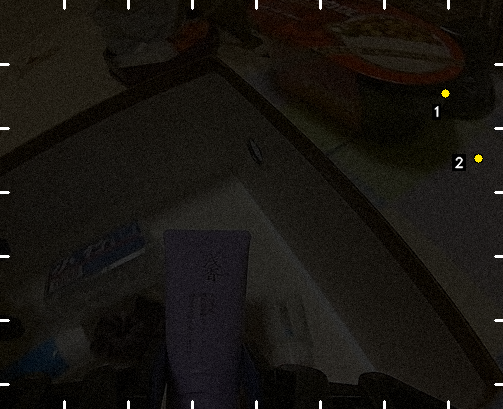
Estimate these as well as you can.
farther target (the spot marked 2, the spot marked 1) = the spot marked 2
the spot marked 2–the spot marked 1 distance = 0.10 m
